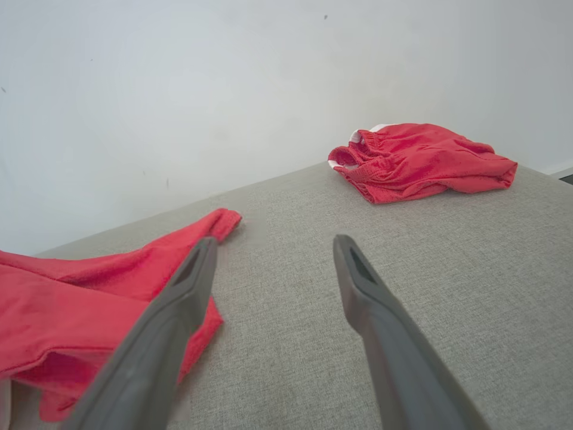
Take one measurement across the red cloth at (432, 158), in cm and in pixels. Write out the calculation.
Actual size ≈ 17.3 cm
Edges: (336, 170), (494, 151)
Size in pixels = √((494 - 336)² + (170 - 151)²) = 159 px
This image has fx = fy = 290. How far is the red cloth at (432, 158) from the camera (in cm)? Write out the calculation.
Distance from the camera = focal length × actual size / size in pixels = 290 × 17.3 / 159 = 31.6 cm
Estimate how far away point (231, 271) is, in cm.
26.9
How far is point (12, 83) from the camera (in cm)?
47.7
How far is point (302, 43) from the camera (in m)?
0.524
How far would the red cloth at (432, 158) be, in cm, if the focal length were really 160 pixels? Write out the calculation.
Distance from the camera = focal length × actual size / size in pixels = 160 × 17.3 / 159 = 17.4 cm
